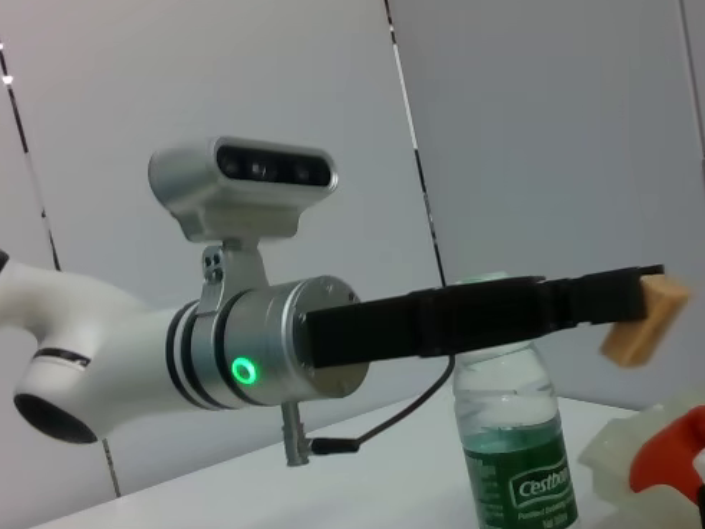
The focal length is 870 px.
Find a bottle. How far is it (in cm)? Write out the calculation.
Position in the image: (509, 420)
Edges: (470, 474), (566, 456)
Apparent span = √((566 − 470)² + (474 − 456)²) = 98 px
Physical span ≈ 5.6 cm
Depth = focal length × physical span / apparent span = 870 × 5.6 / 98 = 49.7 cm
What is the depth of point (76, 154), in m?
0.856
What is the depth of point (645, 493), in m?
0.457
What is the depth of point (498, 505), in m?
0.496
